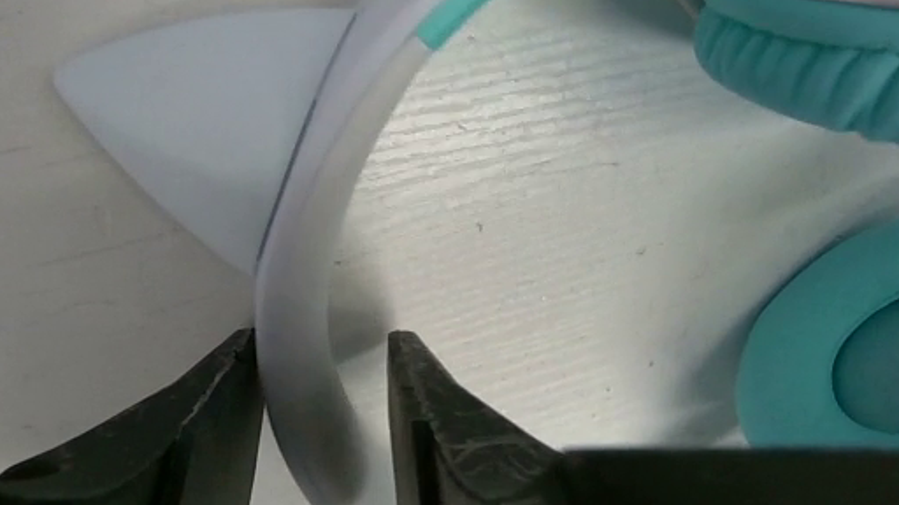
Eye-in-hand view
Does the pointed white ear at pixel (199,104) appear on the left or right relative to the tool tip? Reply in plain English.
Easy: left.

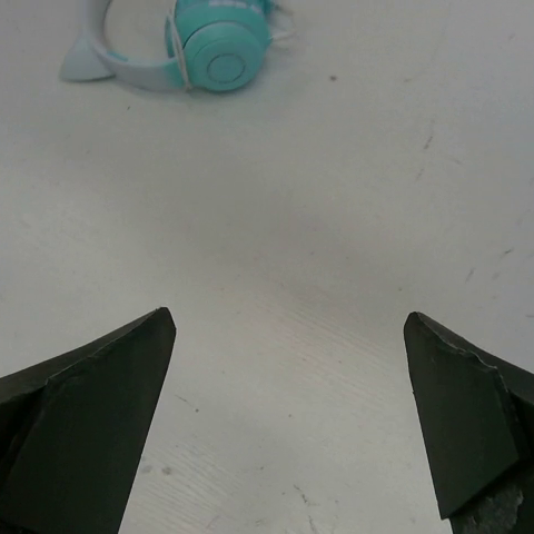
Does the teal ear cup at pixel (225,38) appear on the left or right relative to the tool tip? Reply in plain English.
Easy: left.

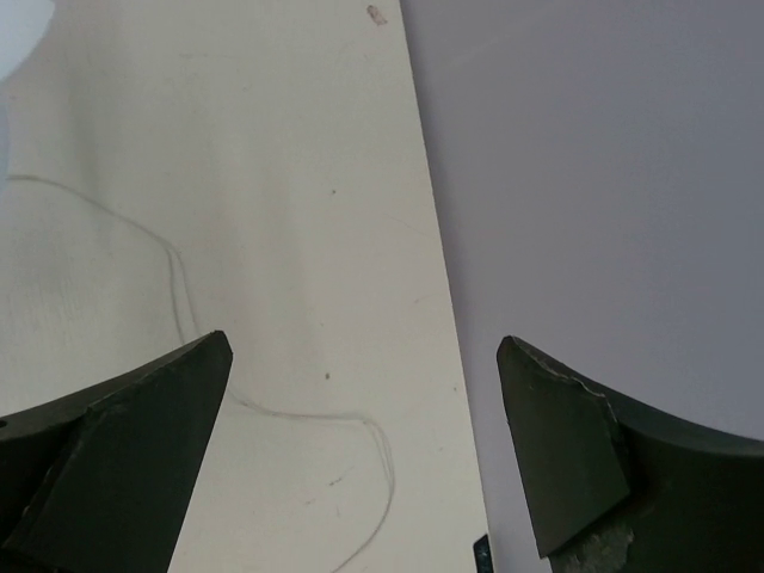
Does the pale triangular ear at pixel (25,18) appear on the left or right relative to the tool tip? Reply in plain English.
Easy: left.

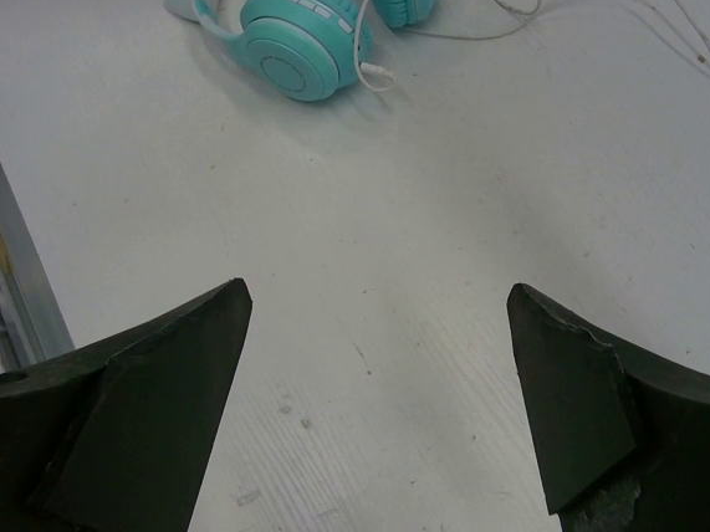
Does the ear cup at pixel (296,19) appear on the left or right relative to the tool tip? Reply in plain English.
Easy: left.

